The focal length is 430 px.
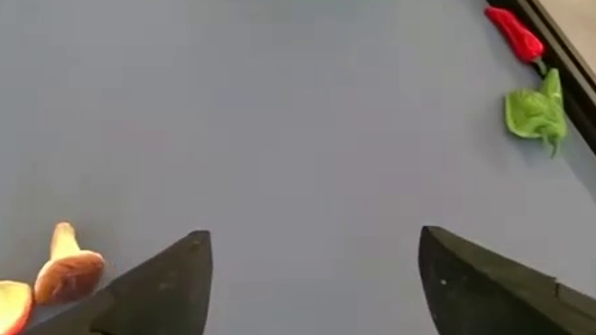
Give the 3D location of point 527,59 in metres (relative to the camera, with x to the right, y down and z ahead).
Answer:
(0.160, -0.076, 0.314)

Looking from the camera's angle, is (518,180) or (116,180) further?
(518,180)

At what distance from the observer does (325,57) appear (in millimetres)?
276

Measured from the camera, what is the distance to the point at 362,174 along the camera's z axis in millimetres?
242

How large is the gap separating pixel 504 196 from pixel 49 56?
10.60 inches

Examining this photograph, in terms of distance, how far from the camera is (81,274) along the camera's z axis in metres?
0.17

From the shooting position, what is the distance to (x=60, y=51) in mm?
231

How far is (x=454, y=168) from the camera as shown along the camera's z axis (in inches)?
10.24

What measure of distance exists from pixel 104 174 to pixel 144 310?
0.16 m

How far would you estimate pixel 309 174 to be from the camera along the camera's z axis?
0.766 ft

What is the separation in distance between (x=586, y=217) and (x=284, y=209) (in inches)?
7.32

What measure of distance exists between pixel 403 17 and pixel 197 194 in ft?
0.65

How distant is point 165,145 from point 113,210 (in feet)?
0.14

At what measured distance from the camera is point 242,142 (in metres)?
0.23

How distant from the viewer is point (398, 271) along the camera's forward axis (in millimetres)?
220

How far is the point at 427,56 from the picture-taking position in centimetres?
30.0

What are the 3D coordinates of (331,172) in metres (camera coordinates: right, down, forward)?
(0.018, 0.003, 0.237)

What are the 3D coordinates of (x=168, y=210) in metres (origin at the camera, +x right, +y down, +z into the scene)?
(-0.063, 0.021, 0.204)

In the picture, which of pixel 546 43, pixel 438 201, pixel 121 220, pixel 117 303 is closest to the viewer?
pixel 117 303

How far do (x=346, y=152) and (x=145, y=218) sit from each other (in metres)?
0.11

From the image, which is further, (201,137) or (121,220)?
(201,137)

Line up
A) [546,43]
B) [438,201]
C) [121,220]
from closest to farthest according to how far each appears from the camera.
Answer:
[121,220] → [438,201] → [546,43]

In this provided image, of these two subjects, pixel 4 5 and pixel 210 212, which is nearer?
pixel 210 212
